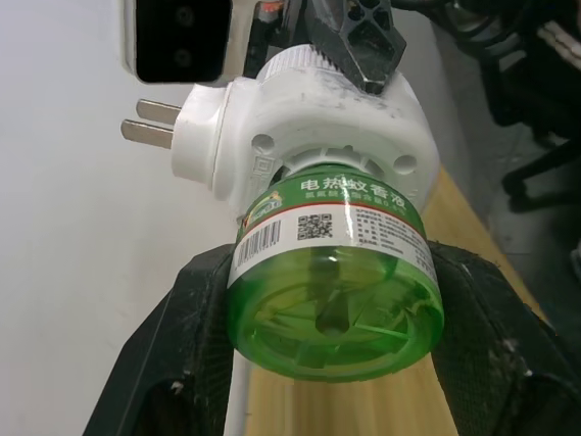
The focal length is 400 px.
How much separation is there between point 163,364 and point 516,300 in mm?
58

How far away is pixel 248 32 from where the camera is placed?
169 mm

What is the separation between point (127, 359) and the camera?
62 mm

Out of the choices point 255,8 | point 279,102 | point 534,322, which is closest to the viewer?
point 534,322

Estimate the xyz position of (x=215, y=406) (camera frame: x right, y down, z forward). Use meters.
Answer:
(-0.013, 0.032, 0.068)

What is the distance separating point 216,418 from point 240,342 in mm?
14

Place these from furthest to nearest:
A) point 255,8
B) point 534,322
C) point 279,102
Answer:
point 255,8 > point 279,102 > point 534,322

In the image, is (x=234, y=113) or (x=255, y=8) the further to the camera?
(x=255, y=8)

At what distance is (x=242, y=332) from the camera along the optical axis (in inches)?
3.02

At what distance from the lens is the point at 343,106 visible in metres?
0.099

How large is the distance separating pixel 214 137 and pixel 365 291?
63 mm

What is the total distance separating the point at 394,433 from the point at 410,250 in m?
0.286

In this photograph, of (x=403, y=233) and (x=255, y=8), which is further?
(x=255, y=8)

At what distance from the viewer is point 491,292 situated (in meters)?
0.069

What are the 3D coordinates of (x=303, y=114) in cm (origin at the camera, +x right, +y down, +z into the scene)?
(0.3, -2.5, 9.8)

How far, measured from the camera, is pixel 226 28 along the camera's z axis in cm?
16.0

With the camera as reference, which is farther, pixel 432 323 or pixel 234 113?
pixel 234 113

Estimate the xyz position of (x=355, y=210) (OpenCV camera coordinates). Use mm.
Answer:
(12, -1, 73)

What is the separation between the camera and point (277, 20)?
170 millimetres

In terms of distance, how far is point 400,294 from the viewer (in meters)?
0.071

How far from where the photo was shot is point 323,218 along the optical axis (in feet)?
0.237

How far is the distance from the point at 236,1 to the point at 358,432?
307 mm

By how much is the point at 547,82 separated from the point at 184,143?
100.2 centimetres
